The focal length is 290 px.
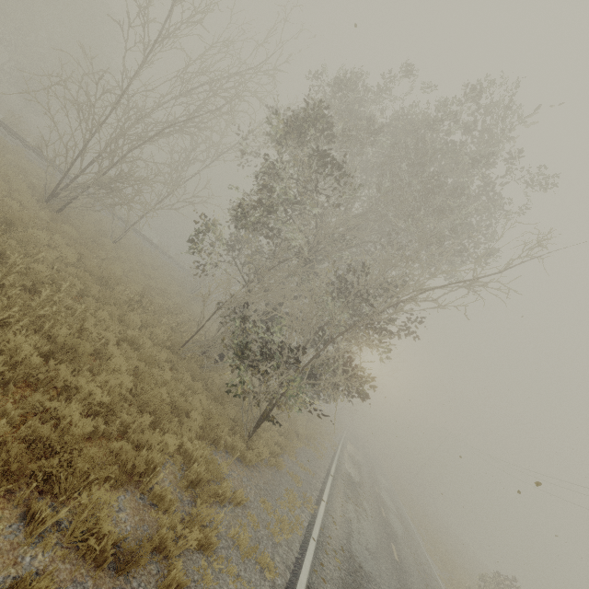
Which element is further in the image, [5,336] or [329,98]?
[329,98]

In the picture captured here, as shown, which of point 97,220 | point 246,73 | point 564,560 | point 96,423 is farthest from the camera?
point 564,560

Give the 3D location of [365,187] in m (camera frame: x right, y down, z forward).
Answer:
(3.51, -5.28, 14.49)

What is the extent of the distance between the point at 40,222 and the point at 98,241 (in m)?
4.21

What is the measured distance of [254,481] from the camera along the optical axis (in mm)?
8383

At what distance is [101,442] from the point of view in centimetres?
539

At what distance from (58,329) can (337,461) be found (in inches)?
725

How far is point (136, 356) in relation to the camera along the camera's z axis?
8.30 meters

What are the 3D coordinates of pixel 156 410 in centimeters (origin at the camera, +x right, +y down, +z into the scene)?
(-322, 272, 688)

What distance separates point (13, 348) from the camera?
4.79 metres

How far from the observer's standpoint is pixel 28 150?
19641 mm

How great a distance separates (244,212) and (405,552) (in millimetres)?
16998

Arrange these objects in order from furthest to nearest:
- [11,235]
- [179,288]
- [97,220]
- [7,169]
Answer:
1. [179,288]
2. [97,220]
3. [7,169]
4. [11,235]

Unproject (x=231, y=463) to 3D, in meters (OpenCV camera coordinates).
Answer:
(-1.76, 4.70, 8.20)

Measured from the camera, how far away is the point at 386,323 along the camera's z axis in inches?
436

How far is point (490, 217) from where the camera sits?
1400 centimetres

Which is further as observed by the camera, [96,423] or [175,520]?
[96,423]

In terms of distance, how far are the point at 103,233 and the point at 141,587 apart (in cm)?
1887

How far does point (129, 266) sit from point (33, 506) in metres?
15.4

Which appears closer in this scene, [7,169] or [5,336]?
[5,336]

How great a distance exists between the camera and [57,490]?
3715mm

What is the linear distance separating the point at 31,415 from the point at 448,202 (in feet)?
43.2

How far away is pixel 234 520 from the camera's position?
6266 mm
